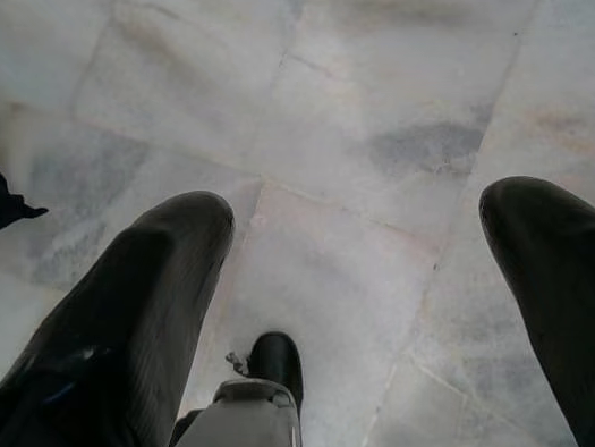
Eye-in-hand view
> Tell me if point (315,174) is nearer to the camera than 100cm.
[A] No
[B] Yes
[B]
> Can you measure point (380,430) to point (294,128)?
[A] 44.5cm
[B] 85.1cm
[A]
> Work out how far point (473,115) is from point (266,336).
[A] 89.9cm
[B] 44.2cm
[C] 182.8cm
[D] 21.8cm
[B]
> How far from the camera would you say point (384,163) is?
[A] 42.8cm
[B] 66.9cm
[B]
